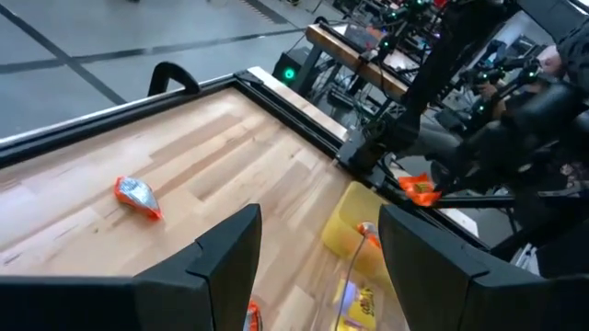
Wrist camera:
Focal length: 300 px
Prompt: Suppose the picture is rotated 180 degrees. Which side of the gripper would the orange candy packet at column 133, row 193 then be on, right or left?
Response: right

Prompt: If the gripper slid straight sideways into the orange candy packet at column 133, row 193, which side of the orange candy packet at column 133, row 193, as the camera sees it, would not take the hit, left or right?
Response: left

